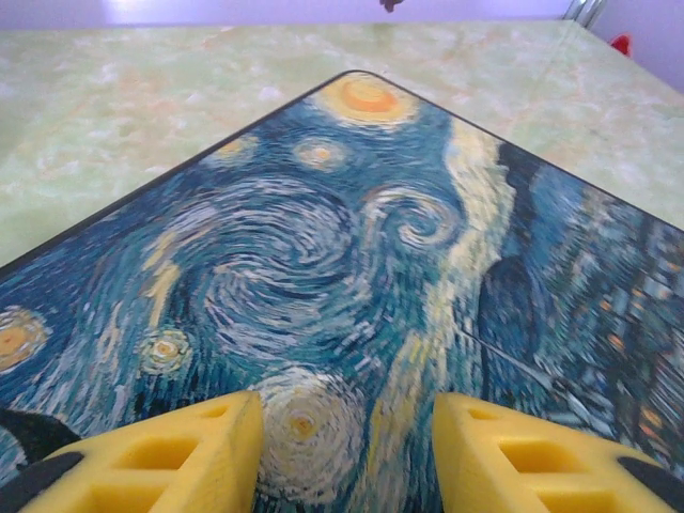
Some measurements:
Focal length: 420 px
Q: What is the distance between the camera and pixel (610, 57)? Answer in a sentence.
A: I'd estimate 0.507 metres.
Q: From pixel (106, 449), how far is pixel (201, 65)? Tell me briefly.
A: Just about 0.344 metres.
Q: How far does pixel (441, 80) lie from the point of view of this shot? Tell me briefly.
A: 0.396 metres.
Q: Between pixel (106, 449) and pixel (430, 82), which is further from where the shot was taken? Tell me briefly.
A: Pixel (430, 82), I'd say.
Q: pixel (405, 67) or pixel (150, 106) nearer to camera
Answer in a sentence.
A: The nearer one is pixel (150, 106).
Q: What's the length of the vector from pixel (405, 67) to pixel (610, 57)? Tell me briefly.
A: Around 0.296 metres, point to point.
